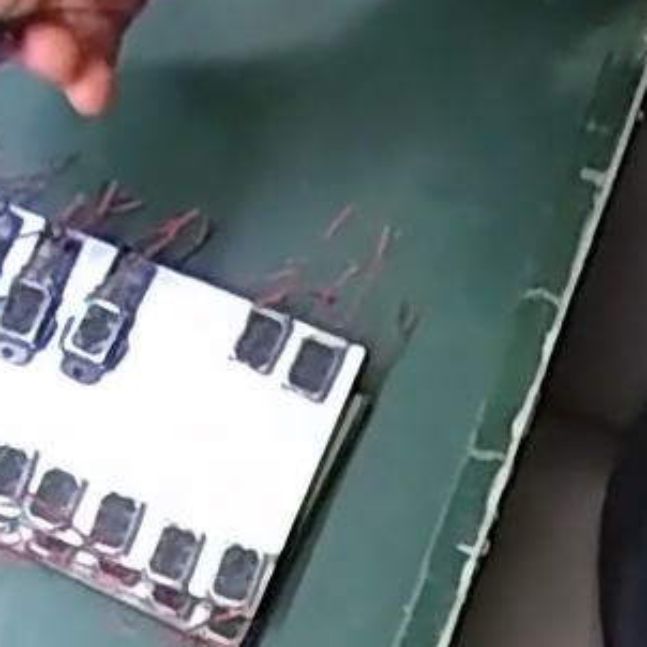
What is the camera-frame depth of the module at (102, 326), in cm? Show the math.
Edge pixels: (142, 257), (75, 381)
Physical span across the line of sight: about 3.9 cm
Apparent span = sqrt((142 - 75)^2 + (381 - 257)^2) = 141 px
Focal length: about 1340 px
Depth = focal length * physical span / apparent span = 1340 * 3.9 / 141 = 37.1 cm
